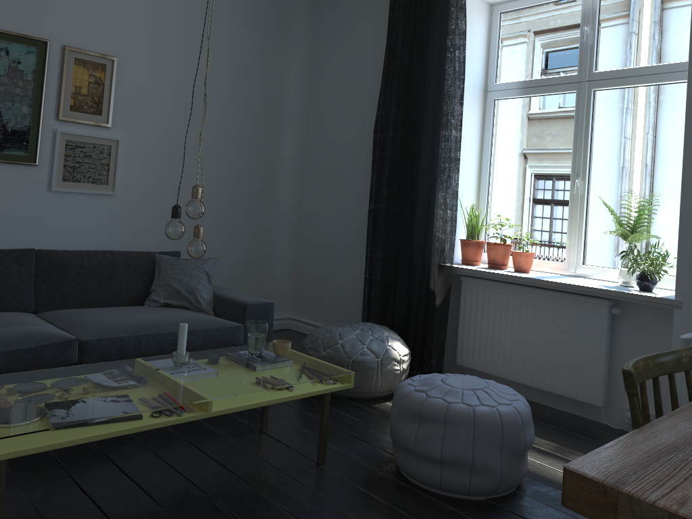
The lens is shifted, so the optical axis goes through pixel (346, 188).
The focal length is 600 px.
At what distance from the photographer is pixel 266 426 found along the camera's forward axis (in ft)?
9.38

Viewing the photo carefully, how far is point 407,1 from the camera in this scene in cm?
437

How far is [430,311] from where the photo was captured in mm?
4020

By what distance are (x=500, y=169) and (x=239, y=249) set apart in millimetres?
2181

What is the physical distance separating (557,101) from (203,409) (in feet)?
10.3

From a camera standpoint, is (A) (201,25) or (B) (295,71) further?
(B) (295,71)

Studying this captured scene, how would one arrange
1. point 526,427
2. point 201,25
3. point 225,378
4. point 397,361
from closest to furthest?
point 526,427 → point 397,361 → point 201,25 → point 225,378

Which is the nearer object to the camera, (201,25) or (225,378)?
(201,25)

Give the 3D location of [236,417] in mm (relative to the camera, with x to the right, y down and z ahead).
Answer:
(-558, 1162, 3022)

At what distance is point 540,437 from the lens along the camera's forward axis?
3.07 m

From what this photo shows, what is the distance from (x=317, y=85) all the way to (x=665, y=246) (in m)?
3.04

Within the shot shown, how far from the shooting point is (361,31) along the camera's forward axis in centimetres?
492

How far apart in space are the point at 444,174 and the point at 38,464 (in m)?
2.77

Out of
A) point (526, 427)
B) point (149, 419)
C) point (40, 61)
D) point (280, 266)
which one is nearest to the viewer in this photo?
point (149, 419)

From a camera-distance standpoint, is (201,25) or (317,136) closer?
(201,25)

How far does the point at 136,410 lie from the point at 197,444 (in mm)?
8038

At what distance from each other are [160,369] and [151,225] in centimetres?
701

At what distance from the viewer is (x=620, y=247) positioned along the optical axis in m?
3.74

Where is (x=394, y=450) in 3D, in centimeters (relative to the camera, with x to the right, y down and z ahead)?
(21, 113, 256)

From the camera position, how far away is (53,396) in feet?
32.0

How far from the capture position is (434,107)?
13.5ft

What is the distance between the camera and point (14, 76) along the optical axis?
147 inches

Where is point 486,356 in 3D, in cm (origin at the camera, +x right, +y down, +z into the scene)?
(91, 108, 384)
